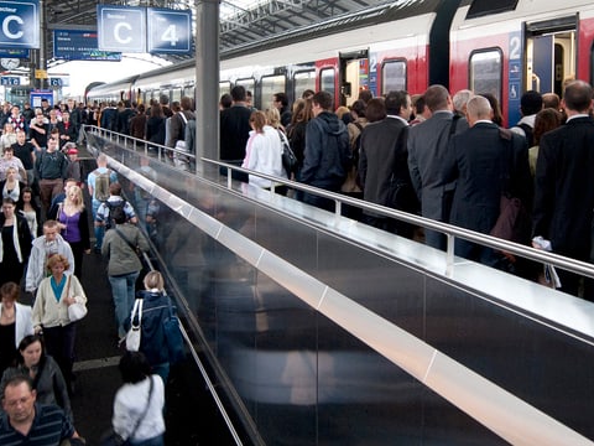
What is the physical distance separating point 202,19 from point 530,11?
16.2ft

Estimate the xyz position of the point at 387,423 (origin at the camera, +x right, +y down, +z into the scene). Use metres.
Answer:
(0.46, 1.01, 3.95)

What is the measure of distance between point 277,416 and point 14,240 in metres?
5.43

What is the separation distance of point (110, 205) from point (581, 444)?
8.74 m

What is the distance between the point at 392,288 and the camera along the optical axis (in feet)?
13.1

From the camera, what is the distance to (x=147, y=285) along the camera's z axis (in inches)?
314

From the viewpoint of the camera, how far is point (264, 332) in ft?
21.0

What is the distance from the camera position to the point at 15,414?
5198mm

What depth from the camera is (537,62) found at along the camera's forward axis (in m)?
9.28

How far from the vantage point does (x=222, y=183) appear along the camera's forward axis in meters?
8.05

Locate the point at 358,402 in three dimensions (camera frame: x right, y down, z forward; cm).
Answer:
(34, 100, 438)

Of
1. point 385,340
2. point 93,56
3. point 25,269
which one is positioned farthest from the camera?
point 93,56

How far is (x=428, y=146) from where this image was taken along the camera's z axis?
5.68 m

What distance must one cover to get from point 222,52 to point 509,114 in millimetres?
12932

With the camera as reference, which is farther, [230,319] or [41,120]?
[41,120]

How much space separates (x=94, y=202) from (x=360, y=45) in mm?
5531

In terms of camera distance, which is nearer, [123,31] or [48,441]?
[48,441]

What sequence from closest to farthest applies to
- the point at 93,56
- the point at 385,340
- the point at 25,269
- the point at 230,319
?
1. the point at 385,340
2. the point at 230,319
3. the point at 25,269
4. the point at 93,56

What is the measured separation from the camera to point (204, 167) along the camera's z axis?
32.5 ft

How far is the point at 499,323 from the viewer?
3036mm

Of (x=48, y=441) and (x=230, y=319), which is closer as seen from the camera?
(x=48, y=441)

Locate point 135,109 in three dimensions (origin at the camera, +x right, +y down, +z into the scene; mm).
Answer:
(-4765, -3340, 22933)

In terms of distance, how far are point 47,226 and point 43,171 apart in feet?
18.8
